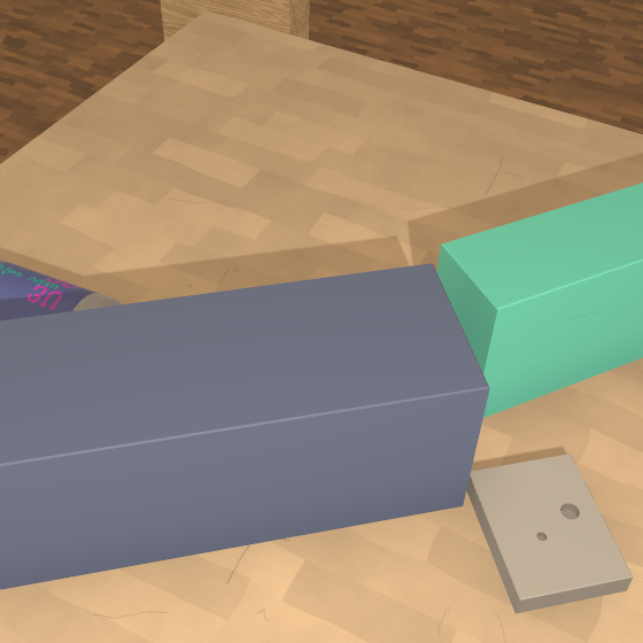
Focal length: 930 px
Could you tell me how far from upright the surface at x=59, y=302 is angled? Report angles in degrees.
80
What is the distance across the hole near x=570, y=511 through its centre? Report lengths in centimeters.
1
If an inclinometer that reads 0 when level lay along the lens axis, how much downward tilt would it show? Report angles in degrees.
45
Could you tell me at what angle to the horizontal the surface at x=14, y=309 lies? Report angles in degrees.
41
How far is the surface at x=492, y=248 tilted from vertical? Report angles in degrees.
90
